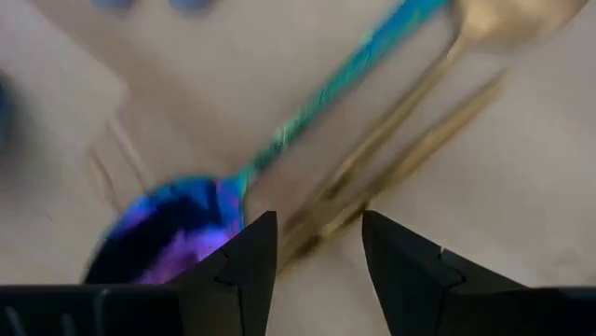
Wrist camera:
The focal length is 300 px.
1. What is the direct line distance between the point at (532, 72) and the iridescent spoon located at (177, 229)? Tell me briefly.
Around 14.1 centimetres, point to point.
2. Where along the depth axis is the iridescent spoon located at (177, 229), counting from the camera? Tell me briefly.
Maybe 11.5 centimetres.
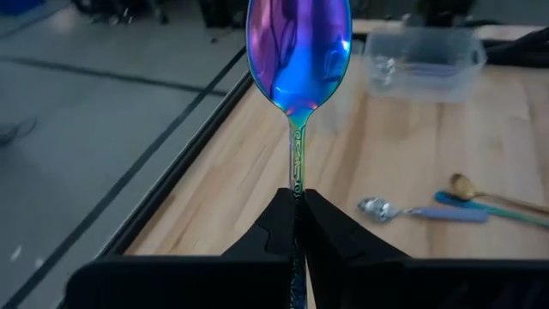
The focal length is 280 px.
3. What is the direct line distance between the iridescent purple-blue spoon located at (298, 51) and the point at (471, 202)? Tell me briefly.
Around 38.9 centimetres, point to point.
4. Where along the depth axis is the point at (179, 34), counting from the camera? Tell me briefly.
Maybe 298.2 centimetres.
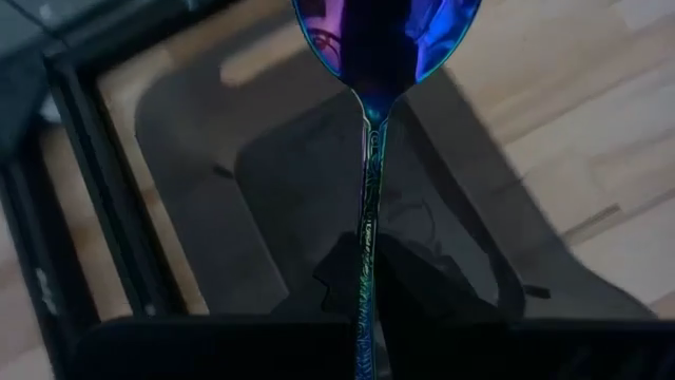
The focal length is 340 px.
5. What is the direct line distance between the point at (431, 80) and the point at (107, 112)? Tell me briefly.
Around 22.3 centimetres, point to point.
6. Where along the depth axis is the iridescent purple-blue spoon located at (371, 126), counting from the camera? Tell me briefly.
Maybe 9.8 centimetres.
